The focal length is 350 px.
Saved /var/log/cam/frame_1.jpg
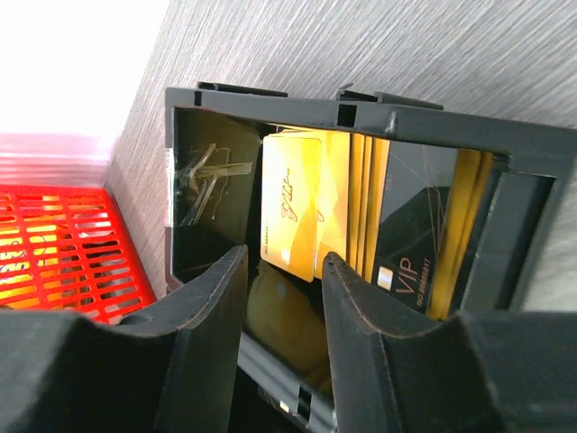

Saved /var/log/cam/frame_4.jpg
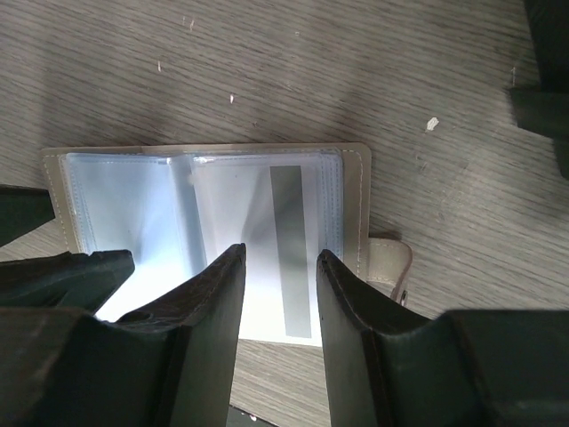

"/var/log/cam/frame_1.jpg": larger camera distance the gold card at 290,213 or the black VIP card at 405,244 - The gold card
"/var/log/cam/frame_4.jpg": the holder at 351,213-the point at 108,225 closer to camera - The holder at 351,213
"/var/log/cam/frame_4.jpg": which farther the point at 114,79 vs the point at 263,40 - The point at 114,79
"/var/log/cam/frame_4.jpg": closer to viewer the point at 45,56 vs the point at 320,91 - The point at 320,91
